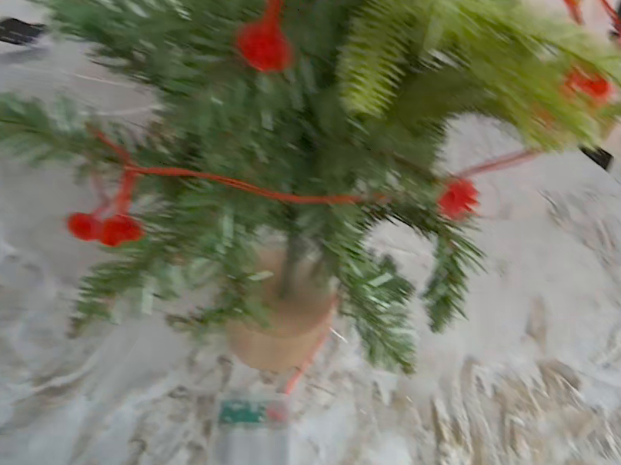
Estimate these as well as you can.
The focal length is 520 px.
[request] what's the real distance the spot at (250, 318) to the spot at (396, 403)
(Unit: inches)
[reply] 7.3 in
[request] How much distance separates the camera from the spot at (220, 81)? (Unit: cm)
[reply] 22.3 cm
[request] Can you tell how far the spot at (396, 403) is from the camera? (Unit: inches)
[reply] 16.2 in
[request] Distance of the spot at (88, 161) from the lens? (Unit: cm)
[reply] 25.0 cm
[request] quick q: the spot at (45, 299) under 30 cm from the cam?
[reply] no
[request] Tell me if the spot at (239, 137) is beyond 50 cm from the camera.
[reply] no
